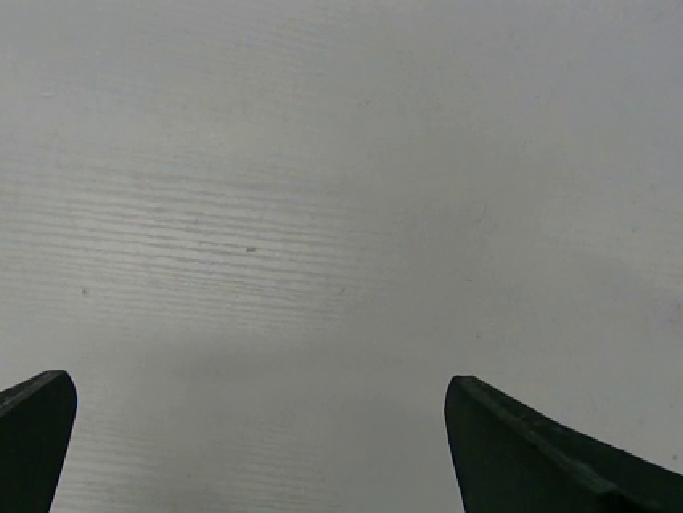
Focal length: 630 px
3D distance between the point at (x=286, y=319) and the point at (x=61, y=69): 0.15 m.
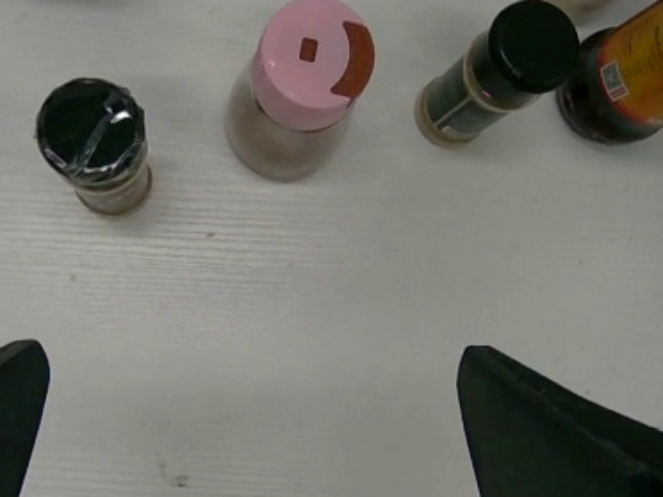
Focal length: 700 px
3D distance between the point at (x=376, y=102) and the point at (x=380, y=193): 0.05 m.
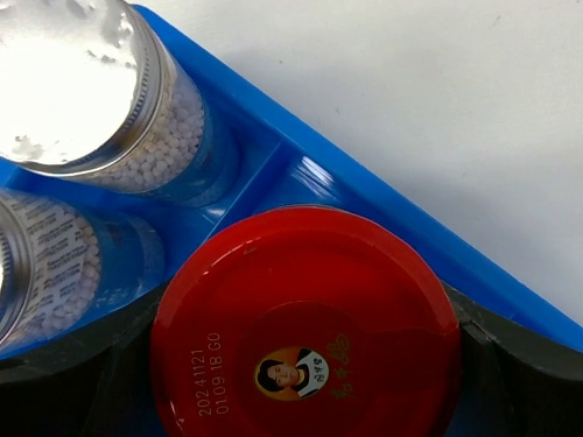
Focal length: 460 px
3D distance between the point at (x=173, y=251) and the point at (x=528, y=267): 0.21 m.
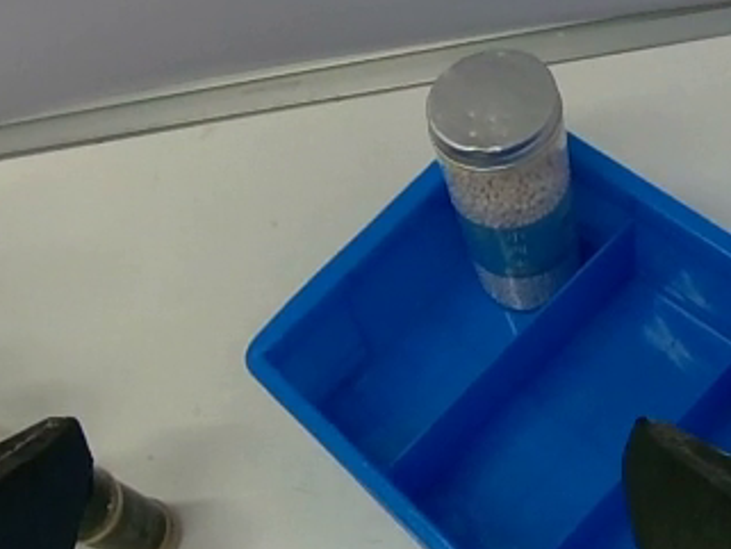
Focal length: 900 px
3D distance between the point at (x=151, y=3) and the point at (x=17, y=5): 0.09 m.
